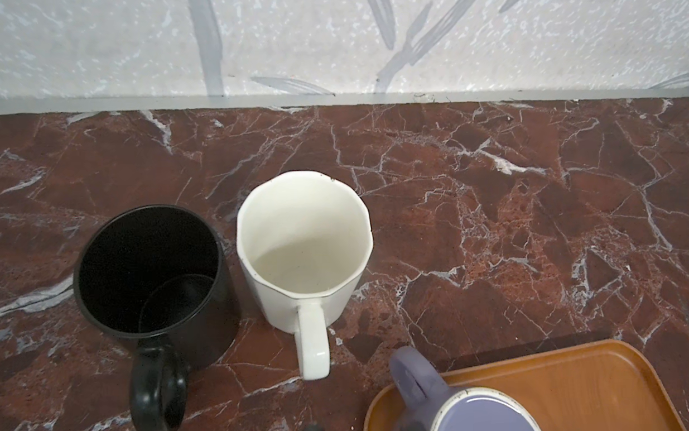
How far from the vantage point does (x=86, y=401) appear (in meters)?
0.271

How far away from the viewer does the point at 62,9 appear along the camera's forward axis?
368 millimetres

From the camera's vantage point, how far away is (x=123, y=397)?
276mm

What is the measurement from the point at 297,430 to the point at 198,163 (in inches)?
9.98

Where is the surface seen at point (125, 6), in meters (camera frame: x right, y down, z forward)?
(-0.206, -0.184, 0.376)

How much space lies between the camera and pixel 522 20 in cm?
46.0

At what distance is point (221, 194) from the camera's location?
1.225 feet

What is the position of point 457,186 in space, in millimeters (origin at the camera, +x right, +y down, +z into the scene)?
(128, -30, 414)

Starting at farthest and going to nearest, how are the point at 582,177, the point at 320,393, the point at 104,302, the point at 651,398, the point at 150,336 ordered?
the point at 582,177, the point at 651,398, the point at 320,393, the point at 104,302, the point at 150,336

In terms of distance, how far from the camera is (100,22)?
38.3cm

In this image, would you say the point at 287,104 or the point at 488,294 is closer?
the point at 488,294

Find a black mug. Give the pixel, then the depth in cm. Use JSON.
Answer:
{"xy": [152, 274], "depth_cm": 29.6}

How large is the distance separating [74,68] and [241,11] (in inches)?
7.23

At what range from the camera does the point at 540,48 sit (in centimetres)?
49.9

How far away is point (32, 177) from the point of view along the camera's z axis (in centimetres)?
35.9

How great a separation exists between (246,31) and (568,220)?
0.402 metres

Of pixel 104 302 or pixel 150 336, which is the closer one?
pixel 150 336

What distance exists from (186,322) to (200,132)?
246mm
